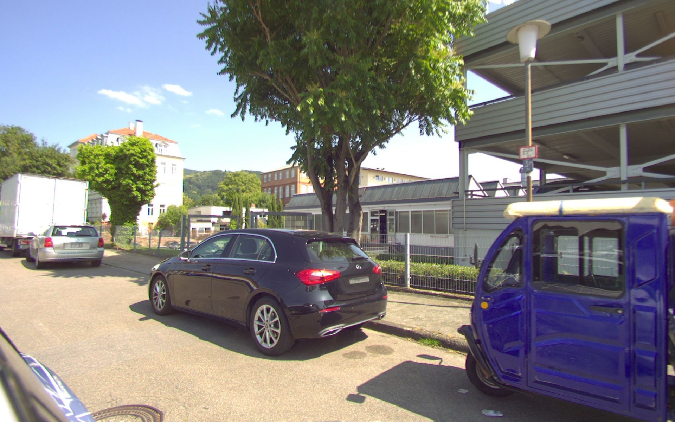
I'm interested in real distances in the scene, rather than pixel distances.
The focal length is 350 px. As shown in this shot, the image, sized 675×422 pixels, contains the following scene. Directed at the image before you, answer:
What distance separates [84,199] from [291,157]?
33.3 ft

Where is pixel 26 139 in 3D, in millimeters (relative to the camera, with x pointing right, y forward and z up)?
(-40270, 46205, 8979)

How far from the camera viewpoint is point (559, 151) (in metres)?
13.6

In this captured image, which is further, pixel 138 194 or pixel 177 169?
pixel 177 169

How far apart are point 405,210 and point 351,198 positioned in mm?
20522

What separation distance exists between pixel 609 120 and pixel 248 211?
6469cm

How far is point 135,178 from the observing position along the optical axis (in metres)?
17.5

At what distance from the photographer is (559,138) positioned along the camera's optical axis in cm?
1055

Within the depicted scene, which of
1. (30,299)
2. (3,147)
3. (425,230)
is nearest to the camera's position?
(30,299)

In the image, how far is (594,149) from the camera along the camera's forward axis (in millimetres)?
11783

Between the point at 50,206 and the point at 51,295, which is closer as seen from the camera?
the point at 51,295

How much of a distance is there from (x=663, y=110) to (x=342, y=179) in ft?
27.7

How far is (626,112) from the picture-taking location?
930 cm

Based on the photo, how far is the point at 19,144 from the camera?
154 ft

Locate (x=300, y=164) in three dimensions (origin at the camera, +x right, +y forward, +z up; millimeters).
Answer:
(-1062, 11832, 1492)

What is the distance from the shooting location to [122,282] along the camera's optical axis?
34.2 feet

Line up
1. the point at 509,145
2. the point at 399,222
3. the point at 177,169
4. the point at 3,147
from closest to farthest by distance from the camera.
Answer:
the point at 509,145 → the point at 399,222 → the point at 3,147 → the point at 177,169

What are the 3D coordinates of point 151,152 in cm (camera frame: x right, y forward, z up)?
(-925, 1795, 286)

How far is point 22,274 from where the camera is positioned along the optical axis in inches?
460

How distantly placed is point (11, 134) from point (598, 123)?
62599 mm

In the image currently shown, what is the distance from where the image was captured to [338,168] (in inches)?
430

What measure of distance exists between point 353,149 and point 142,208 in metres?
13.6

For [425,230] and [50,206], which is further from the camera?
[425,230]
